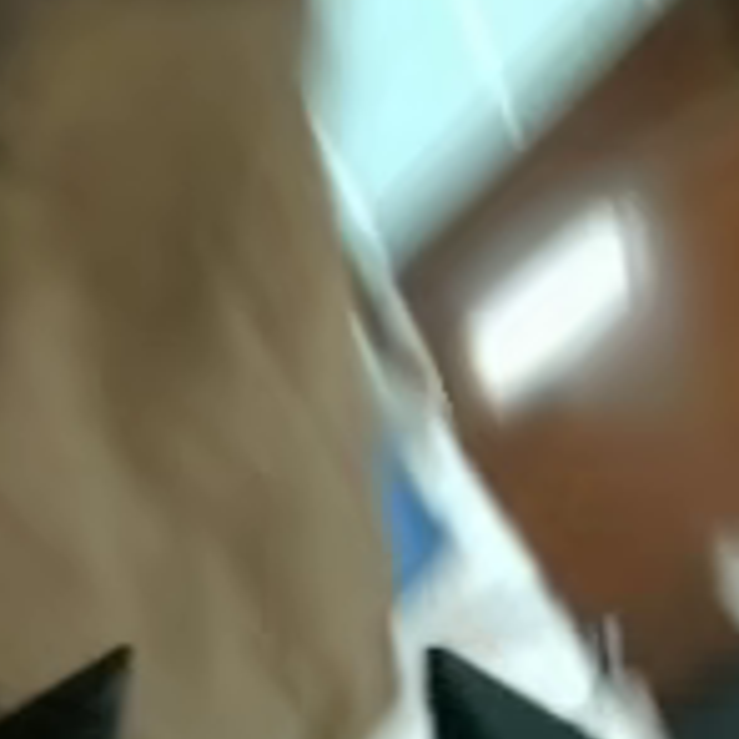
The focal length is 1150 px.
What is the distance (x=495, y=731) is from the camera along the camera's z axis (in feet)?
0.52

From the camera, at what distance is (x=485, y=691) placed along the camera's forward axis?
17.3 cm

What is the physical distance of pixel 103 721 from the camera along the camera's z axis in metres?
0.17

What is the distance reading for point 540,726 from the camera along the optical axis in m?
0.16

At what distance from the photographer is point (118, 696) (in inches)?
6.99
